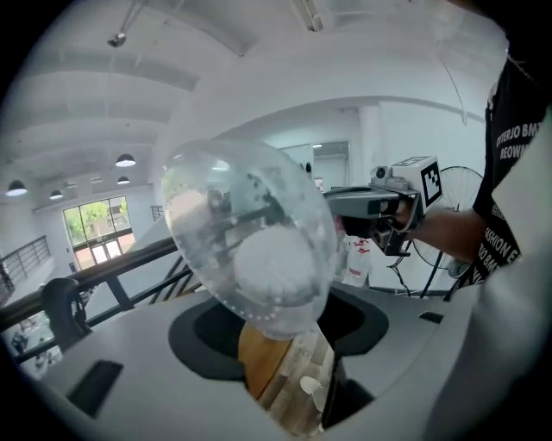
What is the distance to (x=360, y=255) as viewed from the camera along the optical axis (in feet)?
4.54

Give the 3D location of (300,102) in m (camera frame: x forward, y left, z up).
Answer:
(1.121, -0.245, 1.273)

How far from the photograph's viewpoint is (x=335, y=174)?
623.8cm

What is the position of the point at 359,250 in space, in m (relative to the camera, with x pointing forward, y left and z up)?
(1.426, -0.992, -0.377)

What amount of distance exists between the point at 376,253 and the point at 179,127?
4.51 m

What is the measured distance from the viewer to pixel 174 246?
602 millimetres

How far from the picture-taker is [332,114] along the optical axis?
253.6cm

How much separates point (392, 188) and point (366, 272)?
5.633ft

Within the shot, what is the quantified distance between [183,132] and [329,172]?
251.14 inches

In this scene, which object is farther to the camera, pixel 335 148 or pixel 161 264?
pixel 335 148

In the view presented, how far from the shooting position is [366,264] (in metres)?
1.37

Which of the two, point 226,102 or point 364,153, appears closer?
point 226,102

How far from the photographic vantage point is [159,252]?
1.730 ft

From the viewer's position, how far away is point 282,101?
3.934 feet

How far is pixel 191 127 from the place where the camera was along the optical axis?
2043mm

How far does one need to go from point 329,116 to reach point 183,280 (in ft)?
15.13

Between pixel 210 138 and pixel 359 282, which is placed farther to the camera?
pixel 210 138

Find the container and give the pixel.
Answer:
(250, 241)
